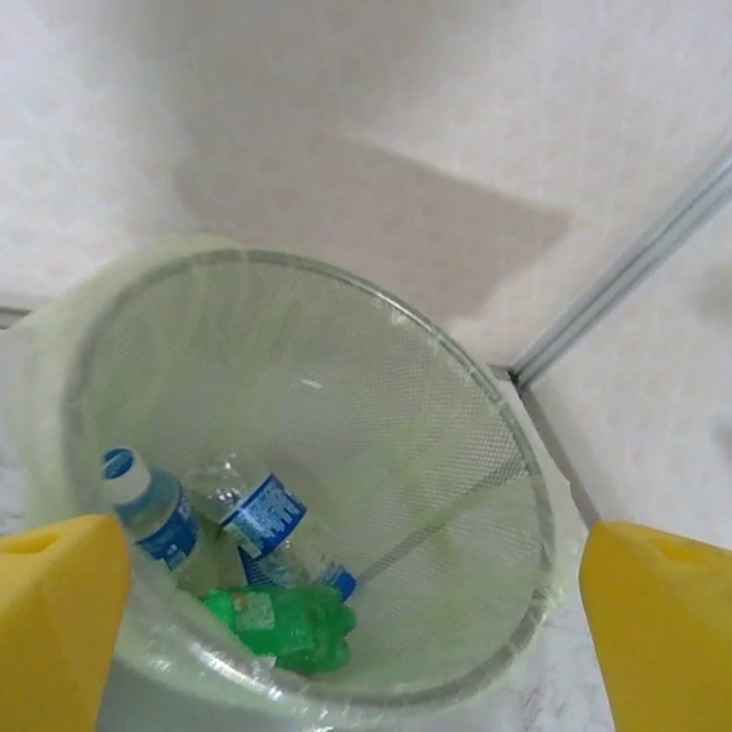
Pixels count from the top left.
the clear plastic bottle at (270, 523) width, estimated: 2.2in
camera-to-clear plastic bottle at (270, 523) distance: 17.7in
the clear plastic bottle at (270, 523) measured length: 6.2in
